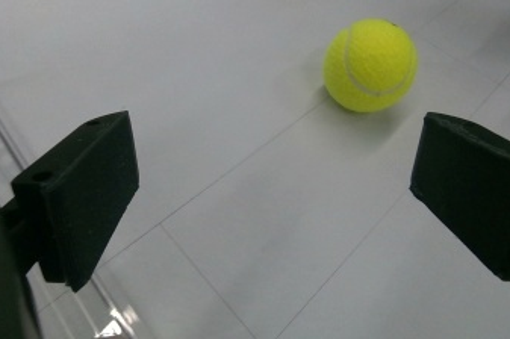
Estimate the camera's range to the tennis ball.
about 21.5 cm

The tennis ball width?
about 6.3 cm

